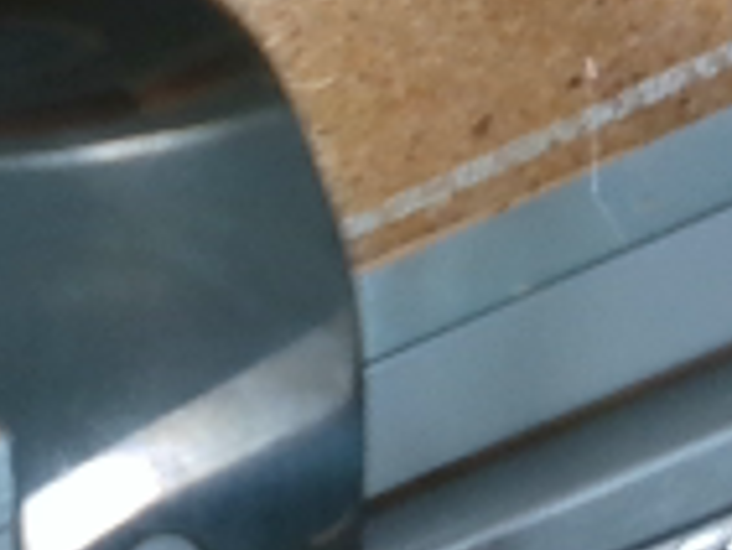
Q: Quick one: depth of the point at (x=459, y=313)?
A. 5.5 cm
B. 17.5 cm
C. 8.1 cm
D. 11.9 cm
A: B
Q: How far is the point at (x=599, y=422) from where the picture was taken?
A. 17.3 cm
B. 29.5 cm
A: A
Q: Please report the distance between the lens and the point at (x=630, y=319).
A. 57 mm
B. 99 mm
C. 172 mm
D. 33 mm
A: C
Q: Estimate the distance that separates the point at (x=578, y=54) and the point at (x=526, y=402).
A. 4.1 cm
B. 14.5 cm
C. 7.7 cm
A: C
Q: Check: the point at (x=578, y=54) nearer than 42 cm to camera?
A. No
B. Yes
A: B
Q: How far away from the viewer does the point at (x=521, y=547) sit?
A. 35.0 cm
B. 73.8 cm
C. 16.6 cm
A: C
